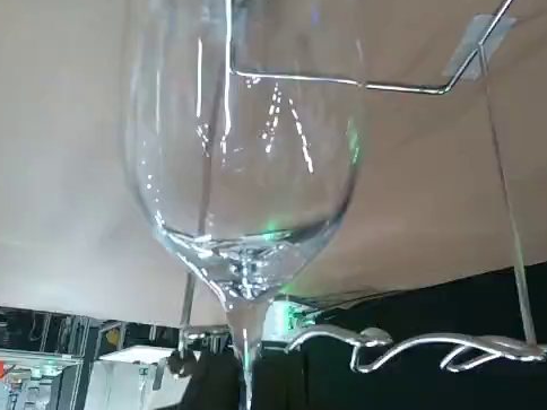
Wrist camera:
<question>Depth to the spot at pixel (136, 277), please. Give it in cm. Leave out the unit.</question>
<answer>104.7</answer>
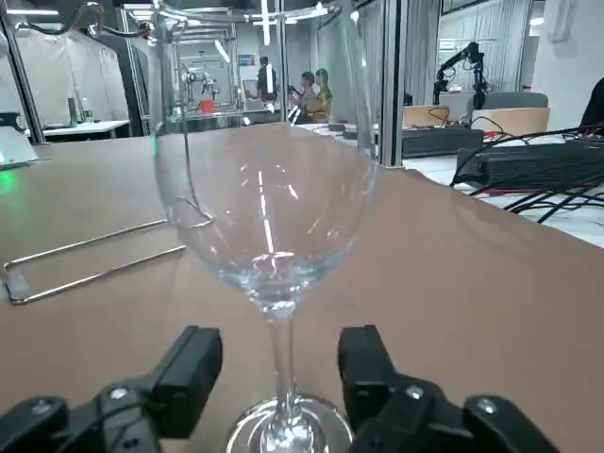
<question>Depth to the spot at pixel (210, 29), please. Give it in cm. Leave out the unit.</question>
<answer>9.6</answer>
